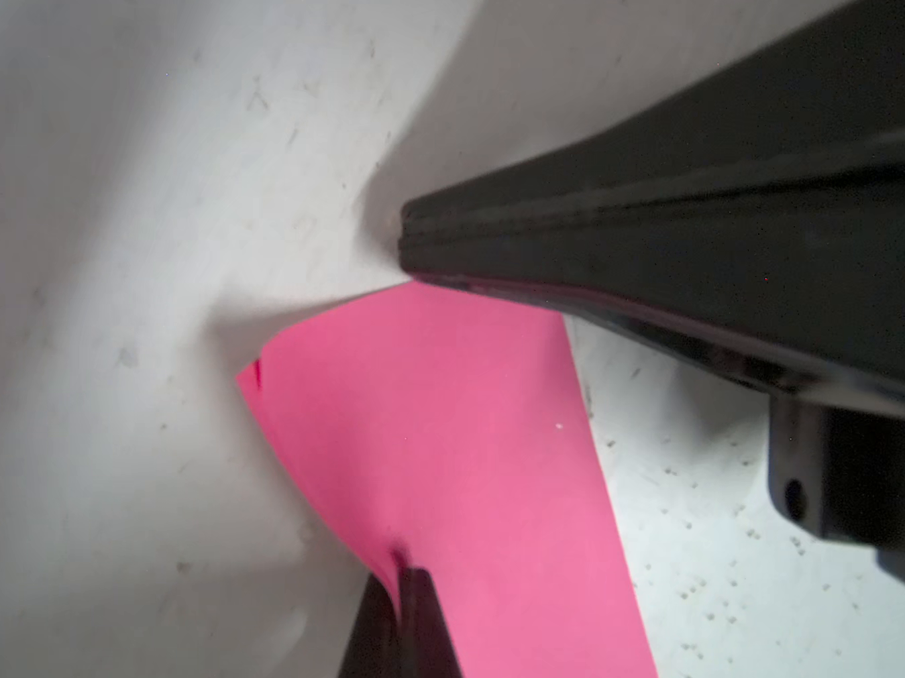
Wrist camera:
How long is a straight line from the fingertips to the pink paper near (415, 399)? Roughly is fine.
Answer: About 4 centimetres
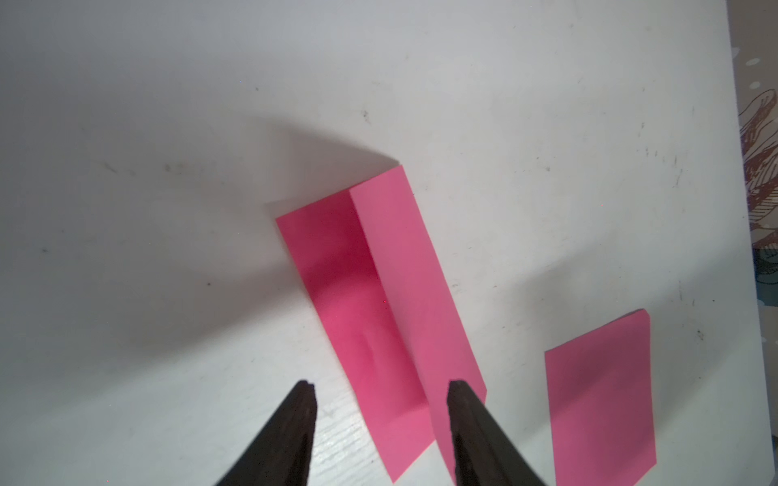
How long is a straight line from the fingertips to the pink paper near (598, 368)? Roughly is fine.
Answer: About 23 centimetres
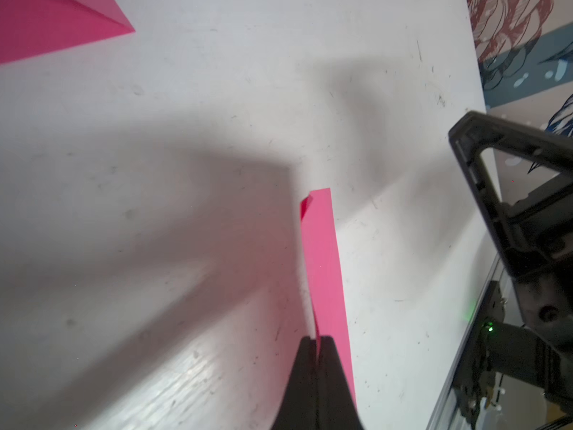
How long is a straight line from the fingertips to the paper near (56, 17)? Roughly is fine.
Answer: About 15 centimetres
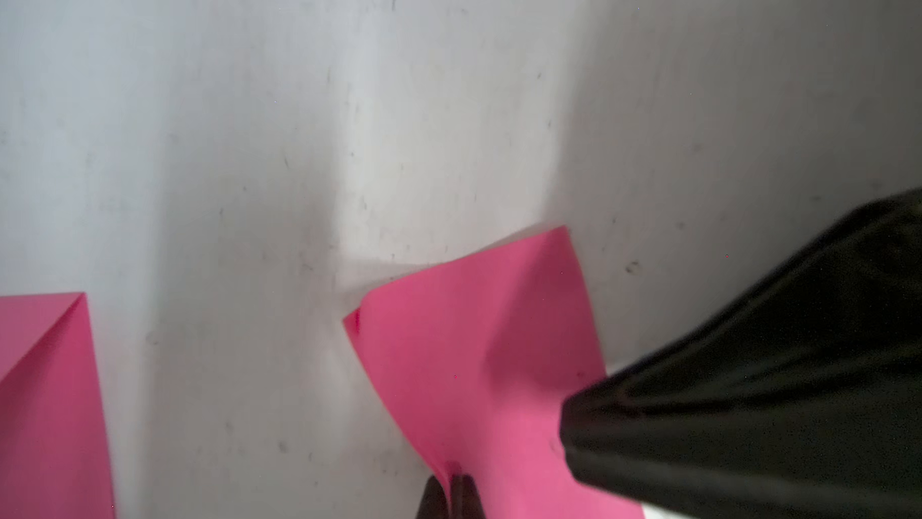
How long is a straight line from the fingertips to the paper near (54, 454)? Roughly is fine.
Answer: About 13 centimetres
